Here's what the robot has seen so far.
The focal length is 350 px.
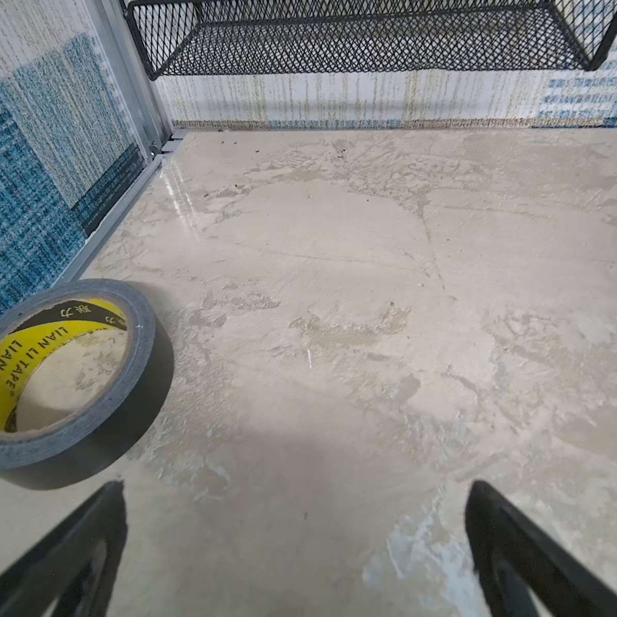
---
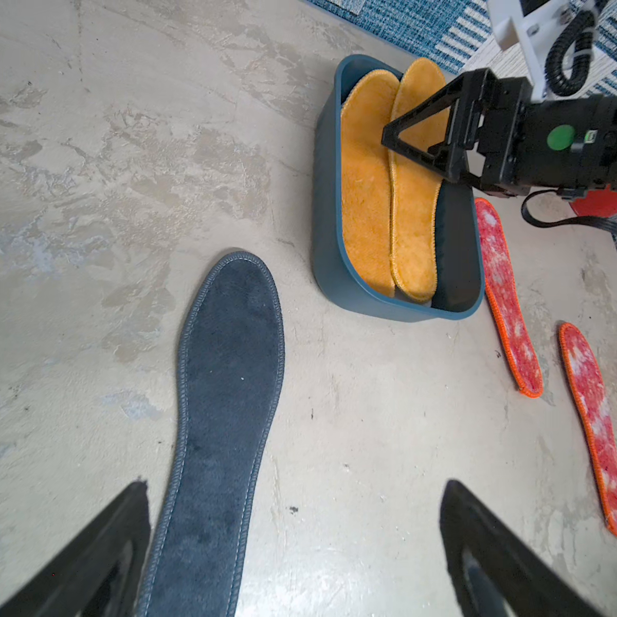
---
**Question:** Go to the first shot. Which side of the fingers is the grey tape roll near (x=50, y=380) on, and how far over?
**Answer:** 14.6 cm left

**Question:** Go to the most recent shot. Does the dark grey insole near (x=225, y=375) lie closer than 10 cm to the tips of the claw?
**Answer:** no

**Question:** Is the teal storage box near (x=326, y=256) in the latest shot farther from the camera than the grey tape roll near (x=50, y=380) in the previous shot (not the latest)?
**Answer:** yes

